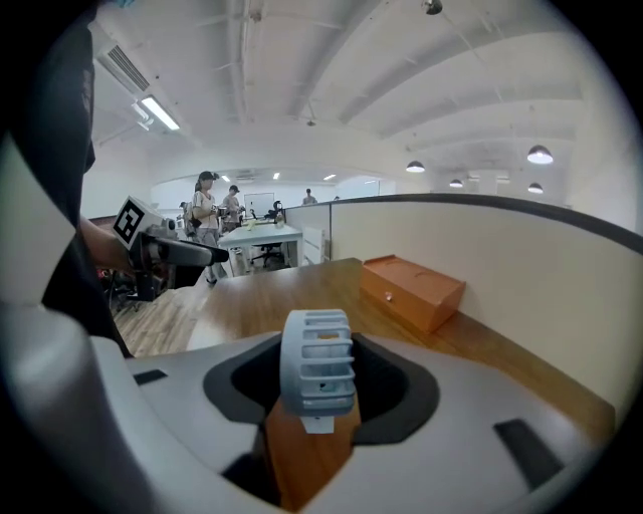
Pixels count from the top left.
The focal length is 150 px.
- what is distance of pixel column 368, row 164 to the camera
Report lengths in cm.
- 409.3cm
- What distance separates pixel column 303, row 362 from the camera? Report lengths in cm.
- 8.0cm
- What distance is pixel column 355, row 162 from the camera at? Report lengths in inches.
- 156.5in
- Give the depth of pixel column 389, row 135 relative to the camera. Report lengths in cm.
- 358.7cm
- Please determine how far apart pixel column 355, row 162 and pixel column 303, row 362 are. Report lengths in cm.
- 492.6cm
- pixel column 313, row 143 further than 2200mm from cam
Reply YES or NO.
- YES
